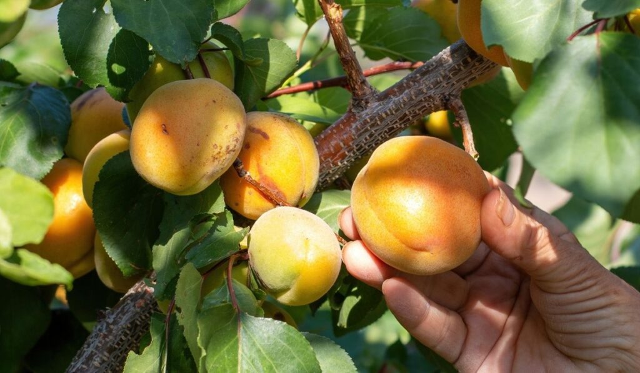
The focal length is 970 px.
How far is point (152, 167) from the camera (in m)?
0.34
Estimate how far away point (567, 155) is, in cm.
28.4
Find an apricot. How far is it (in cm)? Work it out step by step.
Pixel: (419, 204)
Edges: (402, 137), (437, 272)
Apparent size = √((437 − 402)² + (272 − 137)²) = 139 px
Actual size ≈ 5.0 cm
Depth = focal length × actual size / apparent size = 970 × 5.0 / 139 = 34.9 cm
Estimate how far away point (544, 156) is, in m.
0.28
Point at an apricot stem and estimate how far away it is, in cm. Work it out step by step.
Pixel: (463, 125)
Edges: (454, 98), (475, 159)
Apparent size = √((475 − 454)² + (159 − 98)²) = 65 px
Actual size ≈ 2.6 cm
Depth = focal length × actual size / apparent size = 970 × 2.6 / 65 = 38.8 cm
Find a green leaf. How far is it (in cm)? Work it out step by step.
Pixel: (127, 213)
Edges: (117, 155), (134, 273)
Apparent size = √((134 − 117)² + (273 − 155)²) = 119 px
Actual size ≈ 4.8 cm
Depth = focal length × actual size / apparent size = 970 × 4.8 / 119 = 39.1 cm
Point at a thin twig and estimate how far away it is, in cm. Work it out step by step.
Pixel: (344, 79)
Edges: (265, 98), (422, 62)
Apparent size = √((422 − 265)² + (98 − 62)²) = 161 px
Actual size ≈ 7.4 cm
Depth = focal length × actual size / apparent size = 970 × 7.4 / 161 = 44.6 cm
